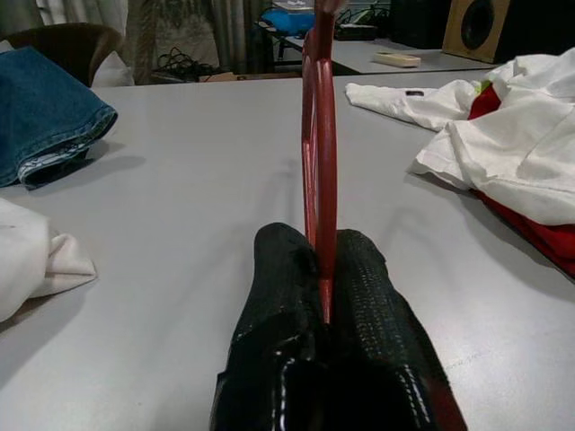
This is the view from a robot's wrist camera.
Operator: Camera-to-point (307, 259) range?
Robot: ~7.5cm
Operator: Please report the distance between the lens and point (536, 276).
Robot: ~22.5cm
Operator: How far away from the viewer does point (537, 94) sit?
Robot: ~31.4cm
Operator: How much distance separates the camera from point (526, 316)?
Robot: ~19.6cm
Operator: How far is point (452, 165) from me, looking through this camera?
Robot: ~31.8cm
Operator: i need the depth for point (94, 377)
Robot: ~16.3cm
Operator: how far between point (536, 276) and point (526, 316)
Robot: ~4.1cm
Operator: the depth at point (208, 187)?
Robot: ~32.3cm
